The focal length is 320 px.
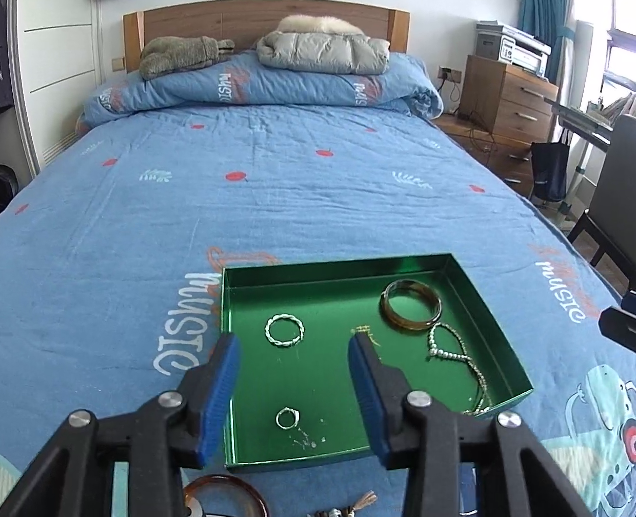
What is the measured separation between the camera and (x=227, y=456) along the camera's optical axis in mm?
202

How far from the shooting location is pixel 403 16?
1316 mm

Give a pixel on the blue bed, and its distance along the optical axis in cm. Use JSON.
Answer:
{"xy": [273, 197], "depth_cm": 55.8}

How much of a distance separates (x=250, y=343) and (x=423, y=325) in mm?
192

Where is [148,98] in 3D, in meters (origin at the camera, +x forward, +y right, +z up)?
(1.020, -0.674, 0.652)

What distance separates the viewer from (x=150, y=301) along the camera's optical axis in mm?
341

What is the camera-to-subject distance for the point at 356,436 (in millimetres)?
247

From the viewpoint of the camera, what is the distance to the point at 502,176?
1.65 m

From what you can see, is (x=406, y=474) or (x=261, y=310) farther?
(x=261, y=310)

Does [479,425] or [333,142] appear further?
[333,142]

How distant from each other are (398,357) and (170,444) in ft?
0.94

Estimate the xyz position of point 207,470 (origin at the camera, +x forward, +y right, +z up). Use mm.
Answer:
(211, -90, -180)

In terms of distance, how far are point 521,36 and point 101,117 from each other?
86.98 inches

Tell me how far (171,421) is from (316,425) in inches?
8.49

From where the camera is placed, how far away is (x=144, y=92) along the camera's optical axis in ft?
3.30

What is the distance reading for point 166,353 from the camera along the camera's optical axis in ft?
0.95

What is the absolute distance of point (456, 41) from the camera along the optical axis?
1476 mm

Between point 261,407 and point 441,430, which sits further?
point 261,407
